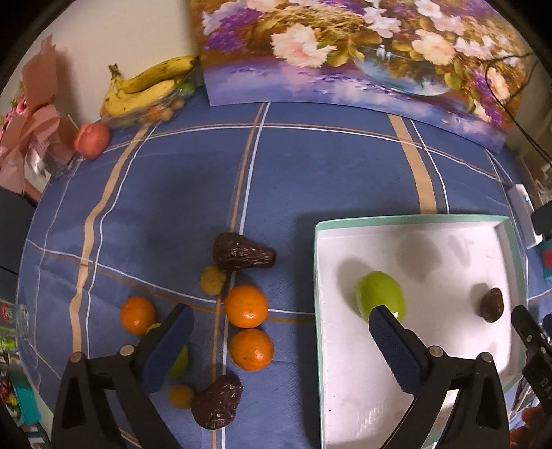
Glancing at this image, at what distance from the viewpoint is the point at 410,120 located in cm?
25.0

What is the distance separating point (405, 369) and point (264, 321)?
125 millimetres

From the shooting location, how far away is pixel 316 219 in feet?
0.646

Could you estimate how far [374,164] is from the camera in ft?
0.700

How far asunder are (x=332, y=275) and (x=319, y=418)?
0.132m

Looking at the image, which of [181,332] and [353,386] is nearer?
[181,332]

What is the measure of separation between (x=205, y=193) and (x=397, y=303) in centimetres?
20.9

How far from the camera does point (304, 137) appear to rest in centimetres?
23.4

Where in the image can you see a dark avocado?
[492,305]

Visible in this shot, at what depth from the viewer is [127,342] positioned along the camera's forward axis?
16.4 cm

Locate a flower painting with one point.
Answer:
(345,51)

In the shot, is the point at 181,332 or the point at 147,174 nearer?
the point at 181,332

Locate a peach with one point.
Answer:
(91, 139)

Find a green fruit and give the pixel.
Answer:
(179,361)

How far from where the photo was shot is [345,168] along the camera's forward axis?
213 millimetres

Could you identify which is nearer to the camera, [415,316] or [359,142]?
[415,316]

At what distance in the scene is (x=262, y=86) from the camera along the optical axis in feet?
0.820

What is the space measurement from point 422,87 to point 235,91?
0.944ft

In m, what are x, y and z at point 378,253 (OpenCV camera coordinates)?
(0.092, 0.010, 0.180)

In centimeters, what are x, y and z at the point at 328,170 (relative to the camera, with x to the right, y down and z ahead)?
(5.3, -7.7, 21.4)

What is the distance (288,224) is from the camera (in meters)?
0.197
